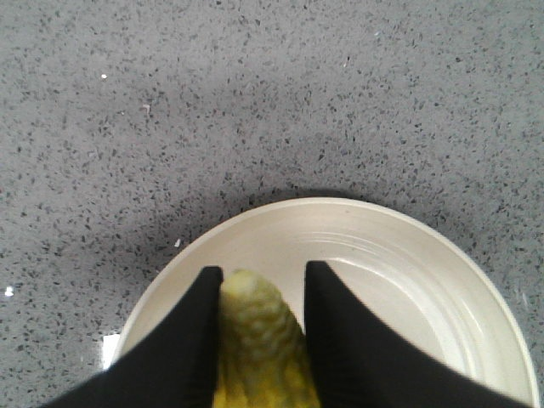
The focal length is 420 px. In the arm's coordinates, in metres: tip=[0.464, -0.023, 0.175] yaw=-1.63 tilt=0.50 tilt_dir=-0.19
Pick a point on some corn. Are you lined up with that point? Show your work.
Corn: at (265, 373)
Going straight down, the gripper lands at: (263, 291)
Error right in the picture: about -0.001 m
Error up in the picture: about -0.016 m
Picture right, in the arm's axes = (cos(yaw), sin(yaw)) = (cos(-1.63), sin(-1.63)) = (-0.059, -0.998)
Picture up, in the arm's axes = (-sin(yaw), cos(yaw)) = (0.998, -0.059)
Move = error right * picture right + error up * picture up = -0.001 * (-0.059, -0.998) + (-0.016) * (0.998, -0.059) = (-0.016, 0.002) m
Goal = tip + move = (0.464, -0.023) + (-0.016, 0.002) = (0.448, -0.021) m
Length of the move = sqrt((-0.016)^2 + 0.002^2) = 0.016 m
Lined up (within 0.02 m)? 0.016 < 0.02, so yes
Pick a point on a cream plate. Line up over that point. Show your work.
Cream plate: at (409, 274)
Going straight down, the gripper lands at: (263, 291)
Error right in the picture: about 0.082 m
Error up in the picture: about -0.003 m
Picture right, in the arm's axes = (cos(yaw), sin(yaw)) = (cos(-1.63), sin(-1.63)) = (-0.059, -0.998)
Picture up, in the arm's axes = (-sin(yaw), cos(yaw)) = (0.998, -0.059)
Move = error right * picture right + error up * picture up = 0.082 * (-0.059, -0.998) + (-0.003) * (0.998, -0.059) = (-0.008, -0.082) m
Goal = tip + move = (0.464, -0.023) + (-0.008, -0.082) = (0.456, -0.105) m
Length of the move = sqrt((-0.008)^2 + (-0.082)^2) = 0.082 m
Already lined up (within 0.02 m)? 0.082 >= 0.02, so no
